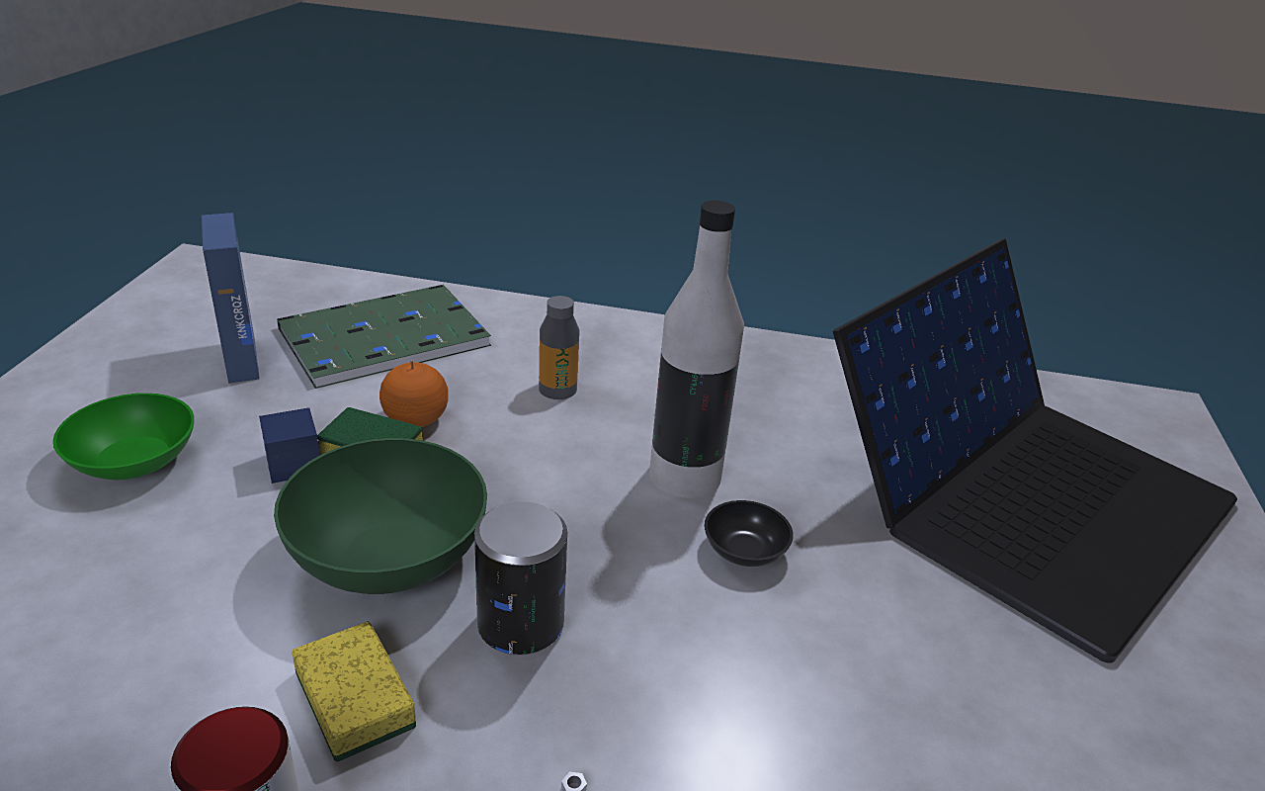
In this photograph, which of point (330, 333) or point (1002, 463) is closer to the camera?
point (1002, 463)

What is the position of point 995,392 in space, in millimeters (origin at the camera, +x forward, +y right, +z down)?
(1100, 408, -4)

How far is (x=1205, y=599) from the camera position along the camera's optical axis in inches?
36.47

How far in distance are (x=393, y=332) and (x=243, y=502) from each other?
0.32m

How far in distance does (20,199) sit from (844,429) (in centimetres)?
292.8

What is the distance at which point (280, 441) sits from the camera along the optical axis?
3.128 feet

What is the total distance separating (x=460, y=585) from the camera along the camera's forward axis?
876mm

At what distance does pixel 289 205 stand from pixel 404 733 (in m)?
2.69

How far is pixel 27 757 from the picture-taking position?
0.71 metres

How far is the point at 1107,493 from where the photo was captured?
1.03m

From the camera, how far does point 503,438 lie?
106.3 cm

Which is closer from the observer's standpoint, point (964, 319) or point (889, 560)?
point (889, 560)

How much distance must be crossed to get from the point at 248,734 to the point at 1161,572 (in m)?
0.81

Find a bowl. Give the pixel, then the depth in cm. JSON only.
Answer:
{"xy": [125, 435], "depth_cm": 101.3}

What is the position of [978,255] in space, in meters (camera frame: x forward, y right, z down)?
(1.091, 0.386, -0.156)

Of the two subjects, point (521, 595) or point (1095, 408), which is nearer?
point (521, 595)

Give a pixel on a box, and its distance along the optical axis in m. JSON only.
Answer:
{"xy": [229, 297], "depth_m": 1.060}

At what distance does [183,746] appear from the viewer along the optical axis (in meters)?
0.58

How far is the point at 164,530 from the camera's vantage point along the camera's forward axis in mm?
910
